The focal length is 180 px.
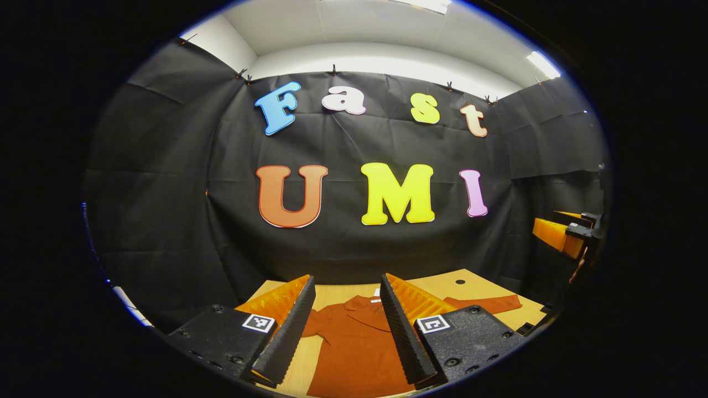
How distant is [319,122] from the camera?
756mm

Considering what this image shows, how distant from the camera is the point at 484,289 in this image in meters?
0.548

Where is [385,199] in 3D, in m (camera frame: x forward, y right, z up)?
(0.760, 0.139, 0.018)

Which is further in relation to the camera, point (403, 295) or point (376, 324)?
point (376, 324)

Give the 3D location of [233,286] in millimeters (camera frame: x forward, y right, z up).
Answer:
(666, -623, -491)

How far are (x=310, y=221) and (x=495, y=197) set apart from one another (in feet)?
3.469

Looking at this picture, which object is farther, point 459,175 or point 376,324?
point 459,175

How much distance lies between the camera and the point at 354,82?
0.778 meters

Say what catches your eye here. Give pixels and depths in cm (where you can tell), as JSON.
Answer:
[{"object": "rust-orange collared shirt", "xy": [354, 342]}, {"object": "wooden table", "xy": [442, 287], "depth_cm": 65.5}]

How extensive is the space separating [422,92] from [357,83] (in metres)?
0.401

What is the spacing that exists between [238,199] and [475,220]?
1.213m

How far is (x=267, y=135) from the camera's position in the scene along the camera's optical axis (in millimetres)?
729

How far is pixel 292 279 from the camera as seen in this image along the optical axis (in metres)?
0.736

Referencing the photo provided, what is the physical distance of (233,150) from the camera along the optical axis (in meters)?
0.688

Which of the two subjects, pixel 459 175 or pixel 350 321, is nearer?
pixel 350 321

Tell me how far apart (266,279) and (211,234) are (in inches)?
14.92

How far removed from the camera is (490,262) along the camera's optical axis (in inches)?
32.45

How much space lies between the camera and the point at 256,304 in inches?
3.23
